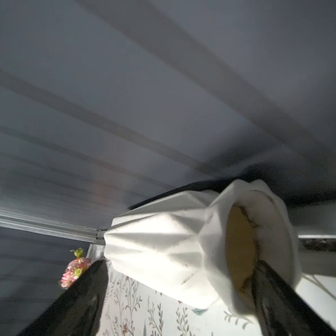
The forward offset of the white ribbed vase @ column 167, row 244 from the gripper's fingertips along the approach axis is 19 mm.
